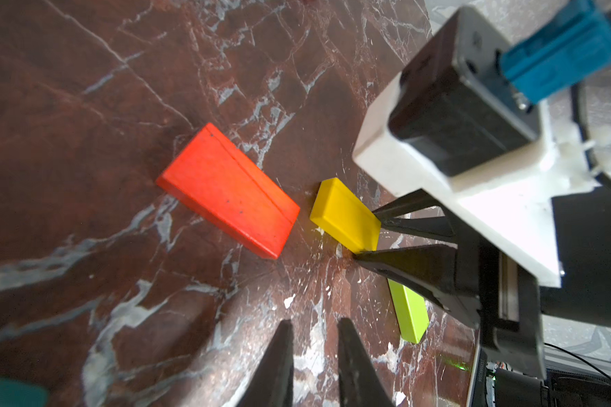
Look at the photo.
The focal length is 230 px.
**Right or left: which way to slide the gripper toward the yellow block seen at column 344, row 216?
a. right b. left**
a. right

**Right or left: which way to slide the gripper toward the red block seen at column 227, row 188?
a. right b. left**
b. left

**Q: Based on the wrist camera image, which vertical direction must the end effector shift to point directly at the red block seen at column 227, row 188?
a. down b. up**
b. up

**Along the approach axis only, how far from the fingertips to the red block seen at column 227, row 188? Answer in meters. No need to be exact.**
0.03m

